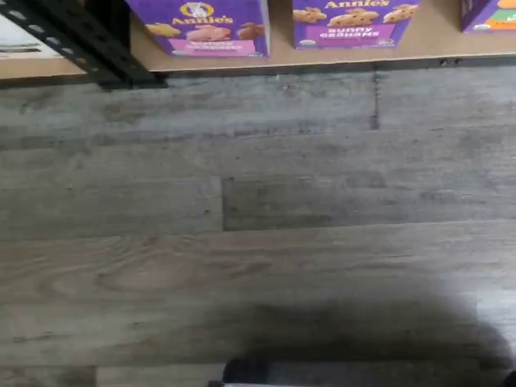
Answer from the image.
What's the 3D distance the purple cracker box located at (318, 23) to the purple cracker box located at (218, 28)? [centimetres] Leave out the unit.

11.8

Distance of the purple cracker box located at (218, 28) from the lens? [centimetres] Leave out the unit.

56.2

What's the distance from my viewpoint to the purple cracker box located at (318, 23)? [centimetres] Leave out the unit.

58.1

